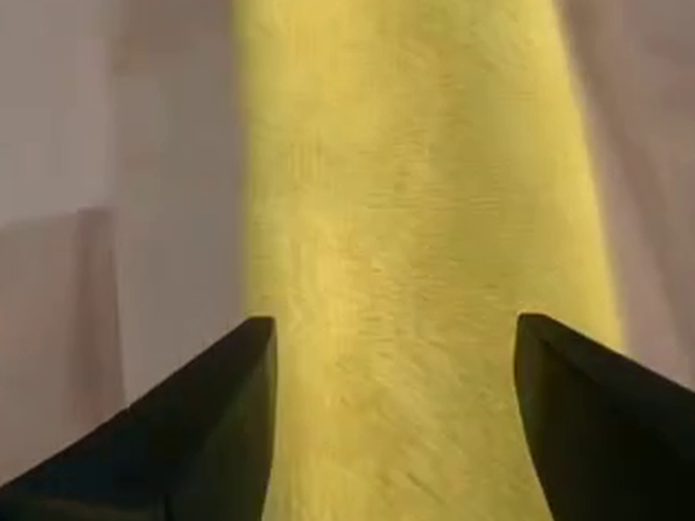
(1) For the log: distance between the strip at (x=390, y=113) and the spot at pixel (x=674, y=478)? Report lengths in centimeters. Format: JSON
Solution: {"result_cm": 12.4}
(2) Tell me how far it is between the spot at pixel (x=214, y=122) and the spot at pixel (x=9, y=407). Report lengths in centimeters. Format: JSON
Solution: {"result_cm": 8.4}
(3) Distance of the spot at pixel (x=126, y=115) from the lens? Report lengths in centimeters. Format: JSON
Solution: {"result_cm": 18.3}
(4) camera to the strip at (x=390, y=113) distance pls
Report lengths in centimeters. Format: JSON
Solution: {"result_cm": 17.6}
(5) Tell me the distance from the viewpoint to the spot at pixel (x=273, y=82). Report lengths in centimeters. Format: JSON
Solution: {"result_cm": 18.1}
